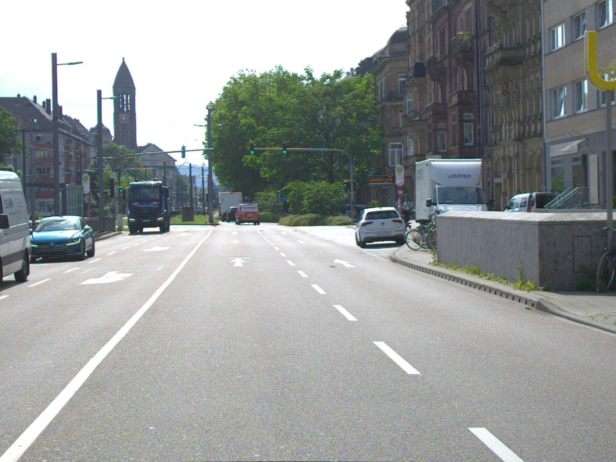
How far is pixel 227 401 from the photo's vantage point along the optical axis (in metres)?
10.6

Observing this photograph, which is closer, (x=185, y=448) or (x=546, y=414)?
(x=185, y=448)

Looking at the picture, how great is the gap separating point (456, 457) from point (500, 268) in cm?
1903

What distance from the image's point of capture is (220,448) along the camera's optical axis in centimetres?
856

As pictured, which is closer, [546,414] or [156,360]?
[546,414]

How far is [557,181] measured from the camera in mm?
69362

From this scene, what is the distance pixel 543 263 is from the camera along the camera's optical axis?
2362cm

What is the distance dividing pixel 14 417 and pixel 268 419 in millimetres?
1938

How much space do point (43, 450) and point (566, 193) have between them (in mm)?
57957

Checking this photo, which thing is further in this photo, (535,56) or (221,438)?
(535,56)

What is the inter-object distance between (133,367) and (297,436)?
13.7 ft

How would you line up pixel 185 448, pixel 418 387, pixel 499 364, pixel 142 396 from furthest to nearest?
pixel 499 364 > pixel 418 387 > pixel 142 396 > pixel 185 448

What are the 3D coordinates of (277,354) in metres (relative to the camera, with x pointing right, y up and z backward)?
(-0.33, -1.32, -14.16)

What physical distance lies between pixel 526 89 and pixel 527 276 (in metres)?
51.2

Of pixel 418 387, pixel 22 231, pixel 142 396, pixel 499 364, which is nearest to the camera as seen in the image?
pixel 142 396

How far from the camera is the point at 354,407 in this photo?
10.4 metres

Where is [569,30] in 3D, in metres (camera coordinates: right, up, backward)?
(13.10, 9.96, -66.19)

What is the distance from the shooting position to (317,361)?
13.6m

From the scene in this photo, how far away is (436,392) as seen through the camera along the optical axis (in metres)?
11.3

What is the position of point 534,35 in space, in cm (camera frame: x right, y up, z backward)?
(1267, 1082, -7394)

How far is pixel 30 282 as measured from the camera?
102 feet

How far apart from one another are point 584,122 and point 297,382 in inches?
2115

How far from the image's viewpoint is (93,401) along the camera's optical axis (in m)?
10.6
